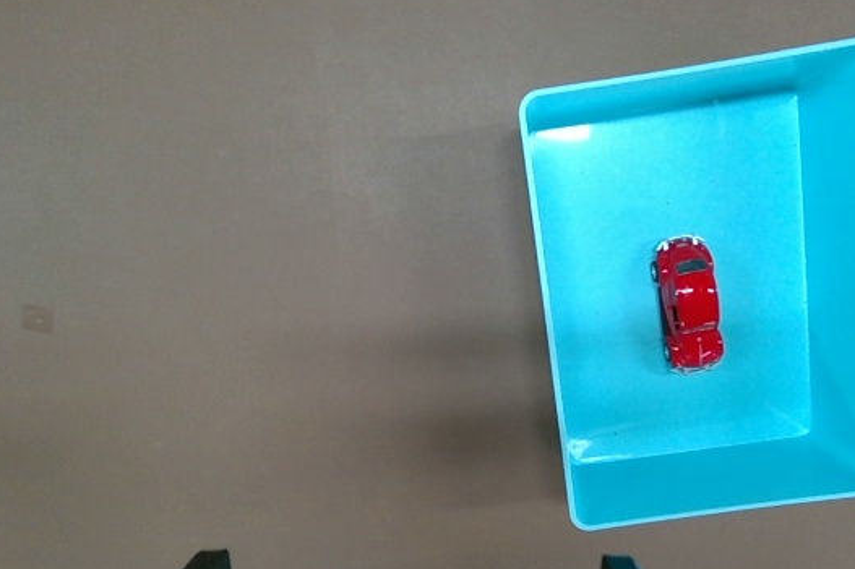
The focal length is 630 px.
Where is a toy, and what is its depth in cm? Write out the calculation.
Location: (687, 305)
Opposite edges: (679, 237), (699, 368)
Size in pixels = √((699 - 679)² + (368 - 237)²) = 133 px
Actual size ≈ 10.9 cm
Depth = focal length · actual size / size in pixels = 630 · 10.9 / 133 = 51.6 cm
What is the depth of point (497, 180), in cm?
52.2
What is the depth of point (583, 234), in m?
0.529
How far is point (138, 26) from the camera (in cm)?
50.8
